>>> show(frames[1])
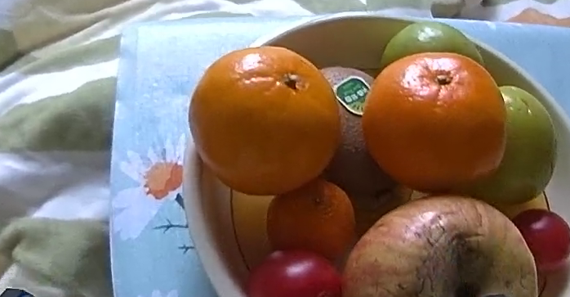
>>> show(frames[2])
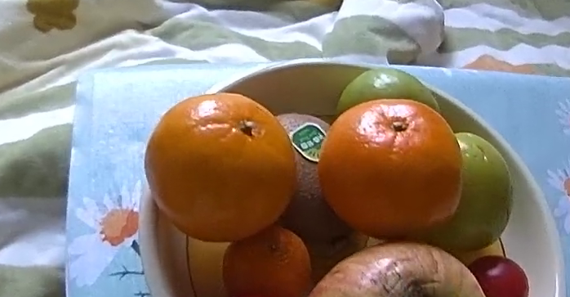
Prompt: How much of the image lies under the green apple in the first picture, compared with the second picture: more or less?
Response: more

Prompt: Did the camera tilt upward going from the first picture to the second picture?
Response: yes

